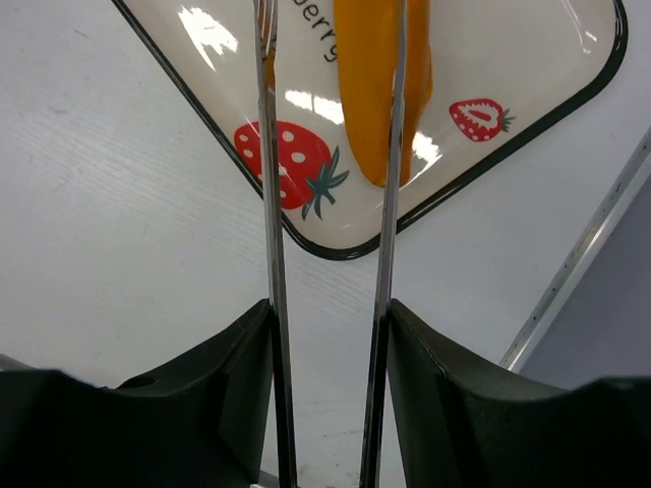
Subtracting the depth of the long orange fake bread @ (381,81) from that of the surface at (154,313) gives 3.6 in.
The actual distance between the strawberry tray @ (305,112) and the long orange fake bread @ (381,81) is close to 2.8 in.
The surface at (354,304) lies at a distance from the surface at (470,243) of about 4.0 in.
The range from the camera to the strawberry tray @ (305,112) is 11.3 in.
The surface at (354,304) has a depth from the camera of 12.6 in.
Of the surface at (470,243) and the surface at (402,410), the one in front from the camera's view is the surface at (402,410).
